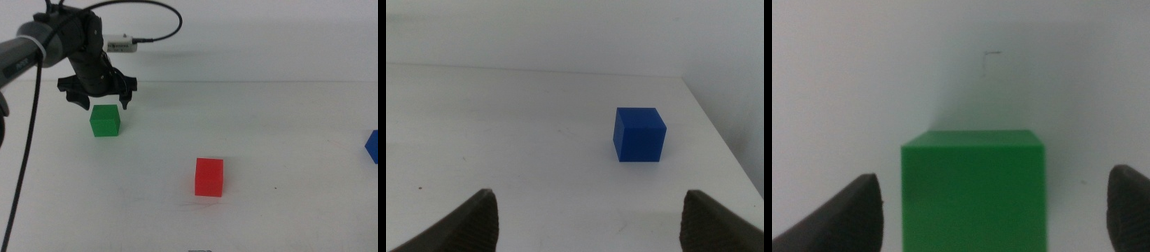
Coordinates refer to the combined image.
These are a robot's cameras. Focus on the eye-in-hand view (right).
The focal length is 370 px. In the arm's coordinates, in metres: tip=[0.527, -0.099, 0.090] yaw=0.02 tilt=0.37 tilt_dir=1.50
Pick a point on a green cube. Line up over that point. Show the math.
Green cube: at (972, 188)
Going straight down, the gripper lands at: (995, 188)
Gap right in the picture ≈ -0.008 m
Gap up in the picture ≈ 0.000 m
Picture right, in the arm's axes = (cos(yaw), sin(yaw)) = (cos(0.02), sin(0.02)) = (1.000, 0.020)
Picture up, in the arm's axes = (-sin(yaw), cos(yaw)) = (-0.020, 1.000)
Move = gap right * picture right + gap up * picture up = -0.008 * (1.000, 0.020) + 0.000 * (-0.020, 1.000) = (-0.008, 0.000) m
Target = tip + move = (0.527, -0.099) + (-0.008, 0.000) = (0.519, -0.099) m
Length of the move = sqrt((-0.008)^2 + 0.000^2) = 0.008 m
Lined up already (within 0.02 m)? 0.008 < 0.02, so yes
